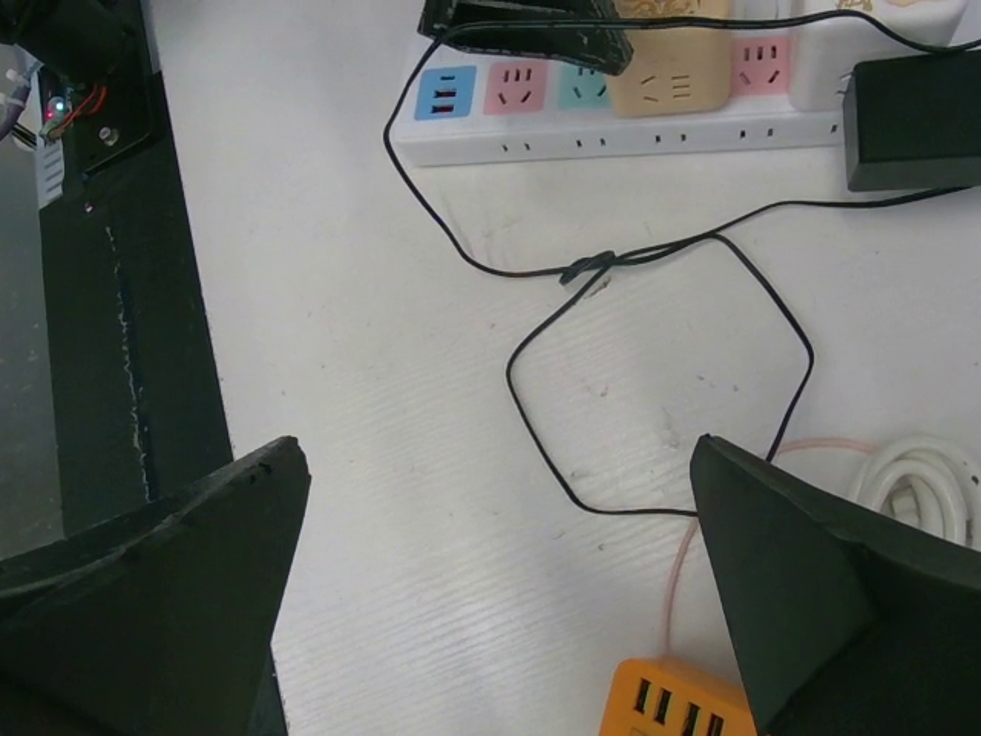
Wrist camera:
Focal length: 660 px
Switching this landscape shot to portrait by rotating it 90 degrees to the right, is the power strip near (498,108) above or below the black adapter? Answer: above
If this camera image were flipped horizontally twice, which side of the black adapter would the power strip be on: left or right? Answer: left
